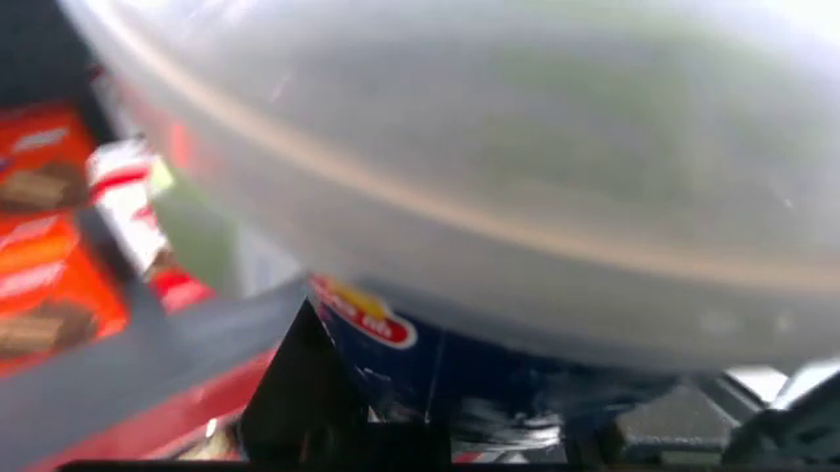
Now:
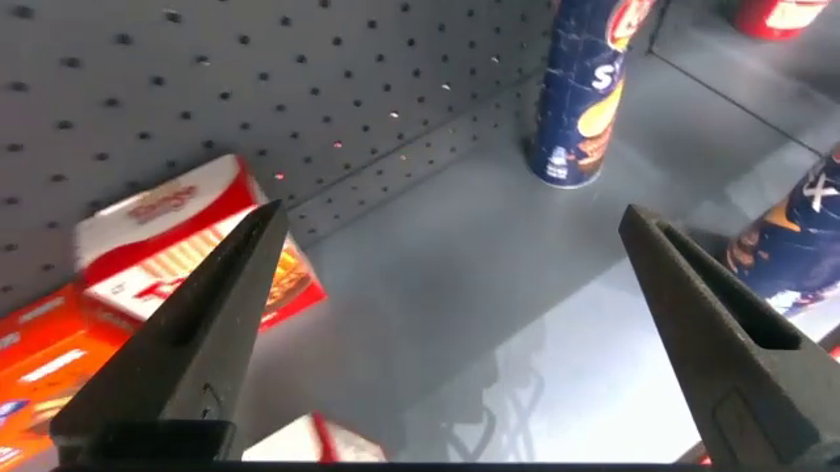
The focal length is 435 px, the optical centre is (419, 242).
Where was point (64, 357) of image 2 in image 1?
[44, 134]
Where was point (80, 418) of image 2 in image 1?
on the gripper
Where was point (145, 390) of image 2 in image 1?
on the gripper
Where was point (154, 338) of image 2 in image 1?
on the gripper
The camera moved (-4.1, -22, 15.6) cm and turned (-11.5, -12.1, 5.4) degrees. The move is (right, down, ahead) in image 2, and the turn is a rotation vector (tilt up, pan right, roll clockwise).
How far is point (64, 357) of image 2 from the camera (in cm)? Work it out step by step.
Match in image 1: (44, 134)
Lens distortion: small
Corrected for the turn = (44, 134) rotated by (11.5, 12.1, -5.4) degrees = (154, 88)
Shift in y = 88 - 357 = -269 px
Pixels from centre = 88 - 242 = -154 px
Depth = (focal length * move down - pixels from centre * move ahead) / shift = (435 * (-22) - (-154) * 15.6) / (-269) = (-9570 - (-2402.4)) / (-269) = -7167.6 / (-269) = 26.6 cm
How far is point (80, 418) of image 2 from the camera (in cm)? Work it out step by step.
Match in image 1: it moves with the camera, so can't triangulate
Estimated depth ~ 6.3 cm
